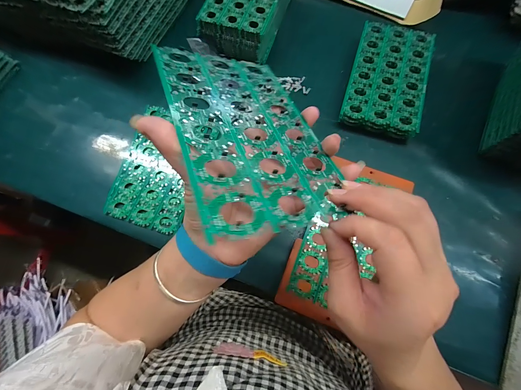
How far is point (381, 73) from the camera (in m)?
0.396
